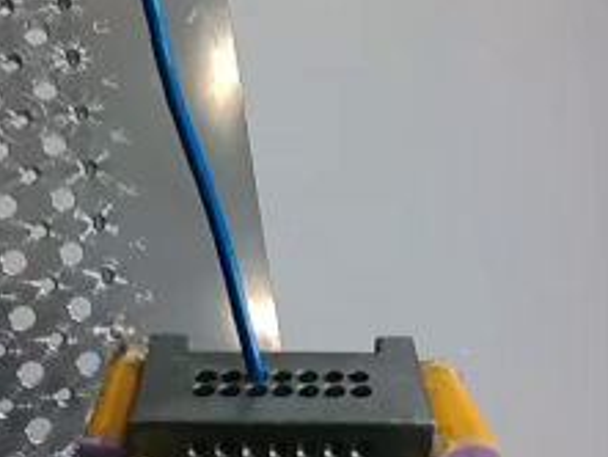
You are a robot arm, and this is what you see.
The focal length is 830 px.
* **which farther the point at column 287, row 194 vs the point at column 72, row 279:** the point at column 287, row 194
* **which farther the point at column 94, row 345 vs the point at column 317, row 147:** the point at column 317, row 147
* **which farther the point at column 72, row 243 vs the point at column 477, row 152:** the point at column 477, row 152
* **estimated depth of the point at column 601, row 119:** 46.7 inches
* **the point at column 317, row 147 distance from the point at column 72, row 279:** 29.7 inches
